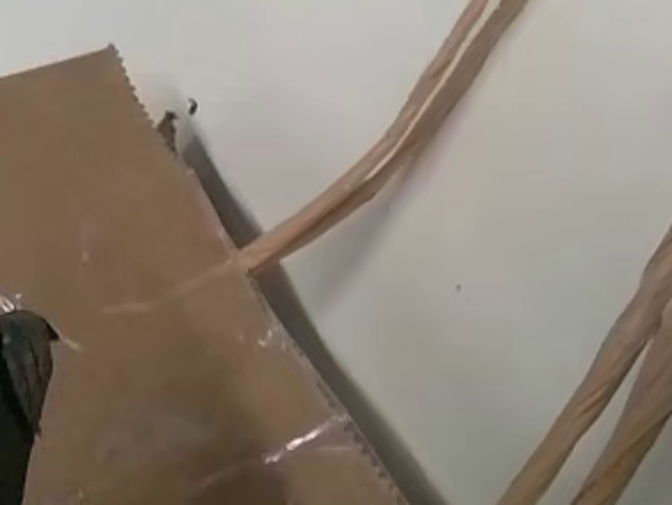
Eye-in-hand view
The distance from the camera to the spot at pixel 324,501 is 11 centimeters.
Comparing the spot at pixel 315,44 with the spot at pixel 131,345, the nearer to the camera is the spot at pixel 131,345.
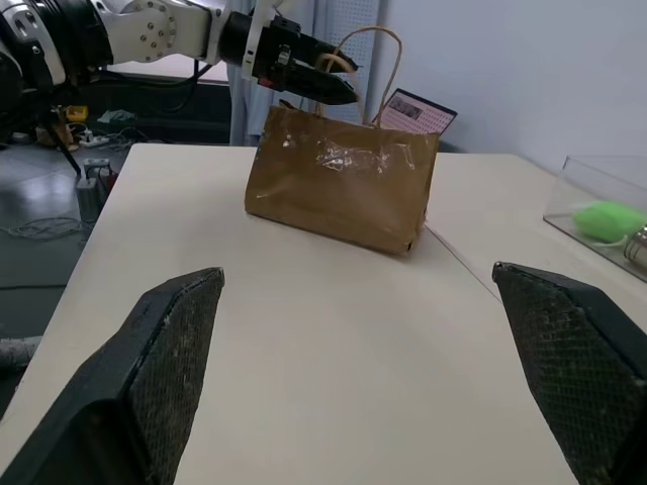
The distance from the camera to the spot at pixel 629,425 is 6 centimeters.
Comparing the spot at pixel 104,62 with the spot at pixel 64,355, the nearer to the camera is the spot at pixel 64,355.
